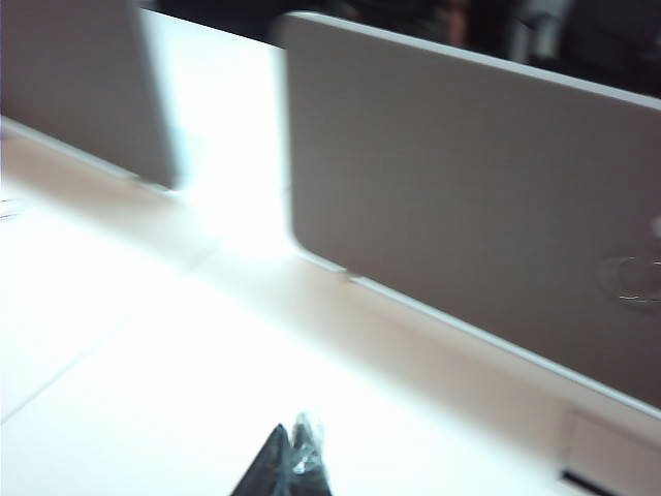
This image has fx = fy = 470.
(1) Is the surface at column 546, row 248 more in the foreground than the surface at column 107, row 80?
(a) Yes
(b) No
Solution: (a)
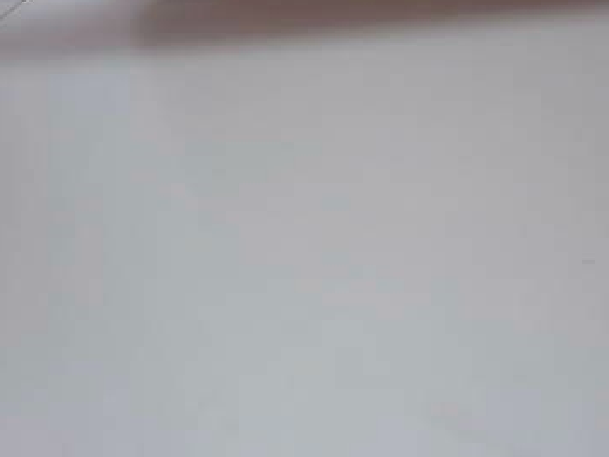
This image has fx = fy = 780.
(2) Is the surface at column 91, row 19 more in the foreground than the surface at column 421, row 175?
(a) No
(b) Yes
Solution: (a)
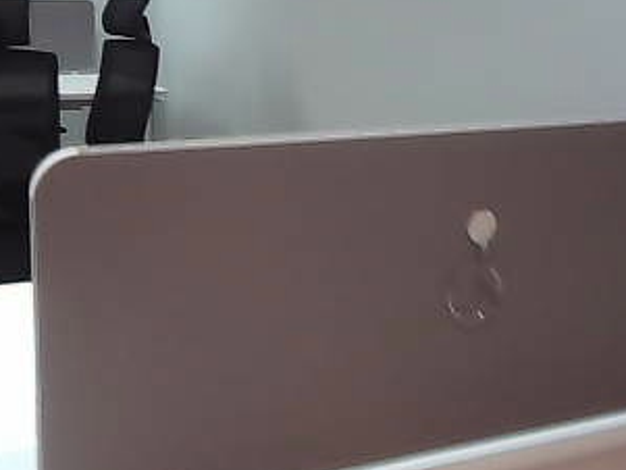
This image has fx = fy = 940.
(3) Is the surface at column 468, row 468 more in the foreground than the surface at column 250, row 238?
(a) Yes
(b) No
Solution: (b)
